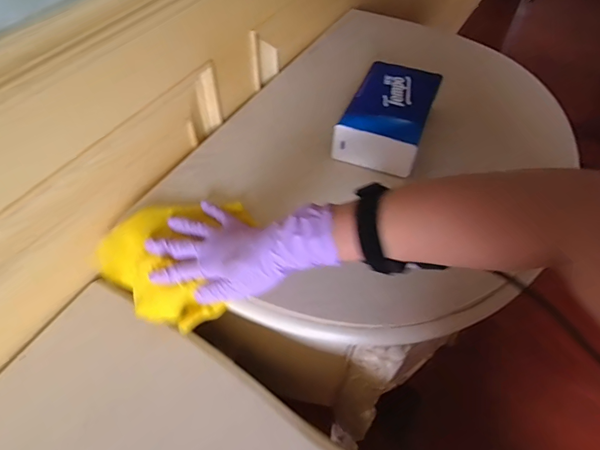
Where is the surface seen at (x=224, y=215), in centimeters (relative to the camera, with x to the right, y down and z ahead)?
(-9.0, -1.2, 46.4)

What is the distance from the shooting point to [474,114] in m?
0.753

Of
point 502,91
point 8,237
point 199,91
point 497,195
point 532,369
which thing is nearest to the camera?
point 497,195

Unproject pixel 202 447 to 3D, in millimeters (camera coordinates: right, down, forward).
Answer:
(-138, 304, 582)

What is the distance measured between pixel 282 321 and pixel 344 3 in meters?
0.609

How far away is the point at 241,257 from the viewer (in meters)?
0.383

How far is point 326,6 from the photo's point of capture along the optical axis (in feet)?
2.188

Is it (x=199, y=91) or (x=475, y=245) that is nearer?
(x=475, y=245)

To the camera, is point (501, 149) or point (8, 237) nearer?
point (8, 237)

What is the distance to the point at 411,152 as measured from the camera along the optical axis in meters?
0.487

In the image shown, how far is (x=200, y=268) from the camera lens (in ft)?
1.369

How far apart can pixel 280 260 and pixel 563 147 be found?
21.11 inches

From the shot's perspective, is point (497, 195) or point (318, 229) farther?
point (318, 229)

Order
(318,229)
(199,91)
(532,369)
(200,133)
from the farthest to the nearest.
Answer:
(532,369), (200,133), (199,91), (318,229)

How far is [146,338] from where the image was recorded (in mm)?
596

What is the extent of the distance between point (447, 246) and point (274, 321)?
19.0 centimetres

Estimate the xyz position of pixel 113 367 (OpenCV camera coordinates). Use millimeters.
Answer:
(-257, 192, 551)

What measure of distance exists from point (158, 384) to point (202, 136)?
36.7 centimetres

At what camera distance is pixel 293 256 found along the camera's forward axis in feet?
1.185

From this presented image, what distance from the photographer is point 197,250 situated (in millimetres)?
426

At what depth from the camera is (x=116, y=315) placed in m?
0.577

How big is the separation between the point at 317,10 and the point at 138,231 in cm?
47.8

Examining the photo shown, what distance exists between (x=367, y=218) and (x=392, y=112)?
0.220 meters
